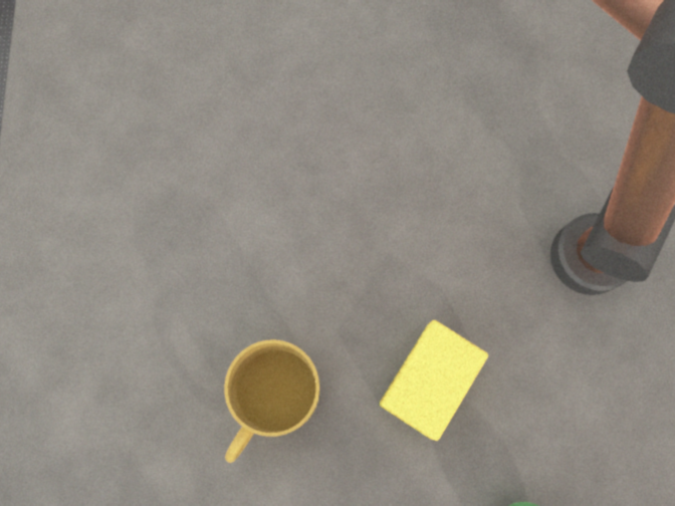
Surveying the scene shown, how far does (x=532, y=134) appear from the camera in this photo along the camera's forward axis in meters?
0.800

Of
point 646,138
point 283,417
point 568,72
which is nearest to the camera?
point 646,138

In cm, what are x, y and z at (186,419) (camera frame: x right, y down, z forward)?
(-15.5, 17.0, 71.9)

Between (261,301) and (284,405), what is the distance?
11.1 centimetres

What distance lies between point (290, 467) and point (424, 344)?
0.183m

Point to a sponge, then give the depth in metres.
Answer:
(433, 380), 0.697 metres

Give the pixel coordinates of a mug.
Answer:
(269, 392)

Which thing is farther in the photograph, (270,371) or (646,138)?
(270,371)

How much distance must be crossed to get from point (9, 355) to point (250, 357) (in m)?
0.254

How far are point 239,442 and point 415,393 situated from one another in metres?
0.177

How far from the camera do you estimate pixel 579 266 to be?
730 mm

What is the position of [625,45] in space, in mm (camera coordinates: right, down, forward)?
(337, -243, 828)

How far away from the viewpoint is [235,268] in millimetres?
756

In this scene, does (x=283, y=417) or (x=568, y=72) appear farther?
(x=568, y=72)

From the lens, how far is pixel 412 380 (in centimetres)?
69.6

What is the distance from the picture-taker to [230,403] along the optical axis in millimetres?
649

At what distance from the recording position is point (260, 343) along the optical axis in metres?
0.659

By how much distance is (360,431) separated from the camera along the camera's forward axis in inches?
28.37

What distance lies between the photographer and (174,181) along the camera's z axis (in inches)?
30.57
